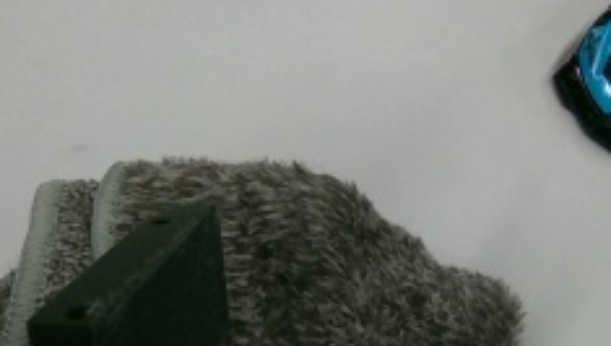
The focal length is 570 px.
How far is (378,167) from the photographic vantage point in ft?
0.70

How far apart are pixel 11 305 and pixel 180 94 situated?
129 mm

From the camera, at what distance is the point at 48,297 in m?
0.12

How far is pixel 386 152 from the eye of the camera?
0.716 ft

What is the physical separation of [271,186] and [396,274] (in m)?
0.04

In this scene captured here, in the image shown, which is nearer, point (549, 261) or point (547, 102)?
point (549, 261)

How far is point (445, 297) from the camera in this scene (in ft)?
0.49

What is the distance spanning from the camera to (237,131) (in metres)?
0.23

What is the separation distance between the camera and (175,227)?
86 mm

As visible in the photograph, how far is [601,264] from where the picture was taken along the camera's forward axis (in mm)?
191

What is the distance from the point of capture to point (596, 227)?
0.652 feet

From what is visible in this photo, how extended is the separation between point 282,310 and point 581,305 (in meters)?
0.11

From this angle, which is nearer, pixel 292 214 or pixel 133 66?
pixel 292 214

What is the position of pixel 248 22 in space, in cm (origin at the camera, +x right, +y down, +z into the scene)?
(-2.3, -6.5, 25.3)

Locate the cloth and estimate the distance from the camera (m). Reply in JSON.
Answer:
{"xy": [347, 336], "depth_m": 0.123}

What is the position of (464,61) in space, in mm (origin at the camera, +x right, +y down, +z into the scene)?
(69, -49, 240)

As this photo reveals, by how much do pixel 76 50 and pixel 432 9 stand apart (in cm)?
15.1

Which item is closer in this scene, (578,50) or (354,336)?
(354,336)
